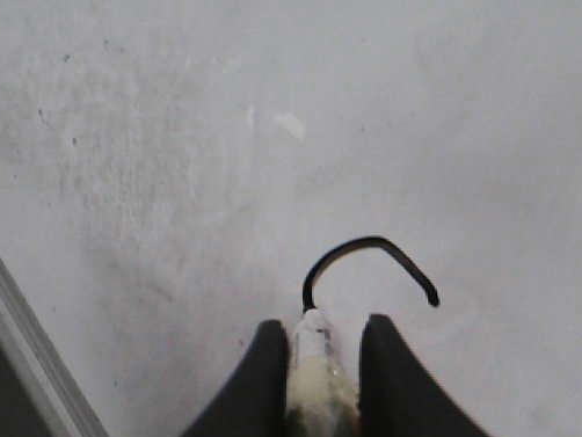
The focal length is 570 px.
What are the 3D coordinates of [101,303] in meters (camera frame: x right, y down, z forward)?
(-0.076, 0.034, 0.235)

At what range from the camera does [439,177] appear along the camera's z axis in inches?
7.20

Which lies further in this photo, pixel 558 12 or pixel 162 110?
pixel 162 110

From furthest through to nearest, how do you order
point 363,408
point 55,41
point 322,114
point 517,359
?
point 55,41
point 322,114
point 517,359
point 363,408

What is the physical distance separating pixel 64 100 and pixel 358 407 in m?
0.21

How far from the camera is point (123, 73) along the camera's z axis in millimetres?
243

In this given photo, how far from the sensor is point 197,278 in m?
0.22

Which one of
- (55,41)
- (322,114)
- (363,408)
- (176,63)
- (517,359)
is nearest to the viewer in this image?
(363,408)

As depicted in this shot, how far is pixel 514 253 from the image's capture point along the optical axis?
0.17 metres

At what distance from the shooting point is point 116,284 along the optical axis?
0.765 ft

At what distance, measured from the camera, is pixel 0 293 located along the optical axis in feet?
0.84

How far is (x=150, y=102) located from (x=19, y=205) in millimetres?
79

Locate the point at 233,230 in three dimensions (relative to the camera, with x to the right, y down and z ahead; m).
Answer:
(-0.021, 0.004, 0.214)

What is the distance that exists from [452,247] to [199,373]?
0.10m

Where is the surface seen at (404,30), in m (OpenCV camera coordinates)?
(0.039, -0.064, 0.193)

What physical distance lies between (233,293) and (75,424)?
0.09 meters

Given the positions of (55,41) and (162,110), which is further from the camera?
(55,41)

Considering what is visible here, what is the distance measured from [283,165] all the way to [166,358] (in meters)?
0.09

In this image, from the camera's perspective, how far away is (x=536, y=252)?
16.9 cm

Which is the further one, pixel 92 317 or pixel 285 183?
pixel 92 317

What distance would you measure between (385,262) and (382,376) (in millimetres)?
102

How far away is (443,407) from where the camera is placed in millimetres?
80

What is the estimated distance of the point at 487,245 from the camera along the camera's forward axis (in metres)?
0.17
